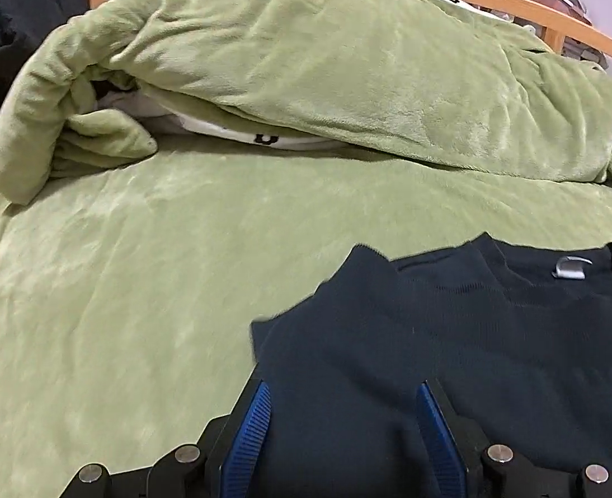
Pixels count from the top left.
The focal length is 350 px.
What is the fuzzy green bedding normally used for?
Keeping warm in bed
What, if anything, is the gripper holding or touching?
The gripper's jaws are open over the dark garment, and it doesn't appear to be gripping anything.
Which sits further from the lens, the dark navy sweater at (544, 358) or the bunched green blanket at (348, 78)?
bunched green blanket
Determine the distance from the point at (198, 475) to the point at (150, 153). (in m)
0.432
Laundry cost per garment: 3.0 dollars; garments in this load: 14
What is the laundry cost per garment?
The laundry cost is 3.0 dollars per garment.
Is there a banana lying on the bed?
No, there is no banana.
